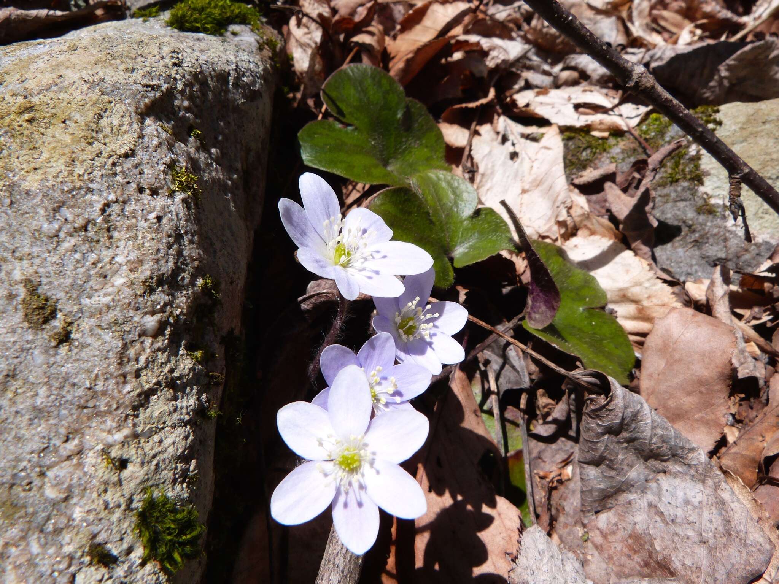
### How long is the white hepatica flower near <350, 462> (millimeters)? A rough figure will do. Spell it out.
twenty-two millimetres

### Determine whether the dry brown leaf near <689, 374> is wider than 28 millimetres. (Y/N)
N

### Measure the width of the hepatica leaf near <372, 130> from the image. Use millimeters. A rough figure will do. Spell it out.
twenty-eight millimetres

